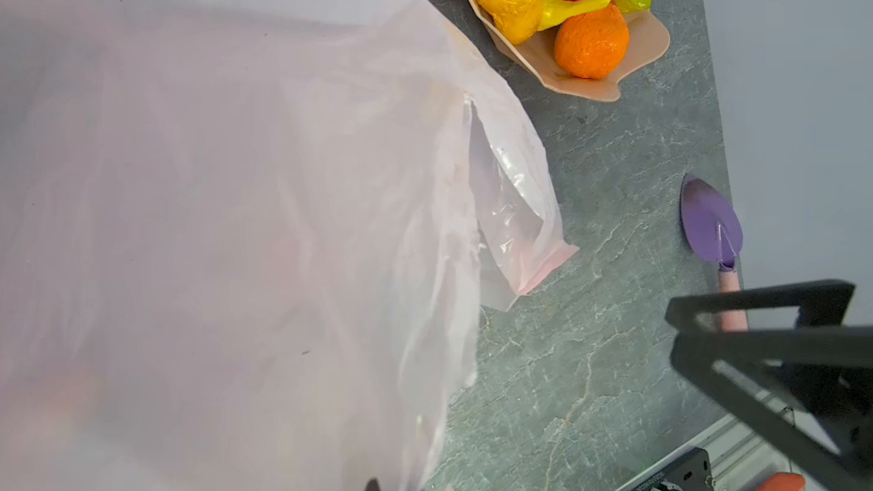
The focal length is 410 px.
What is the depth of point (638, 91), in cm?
47.2
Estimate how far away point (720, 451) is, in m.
0.506
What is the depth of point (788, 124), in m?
0.504
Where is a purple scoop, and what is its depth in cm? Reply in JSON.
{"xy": [711, 222], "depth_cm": 49.2}
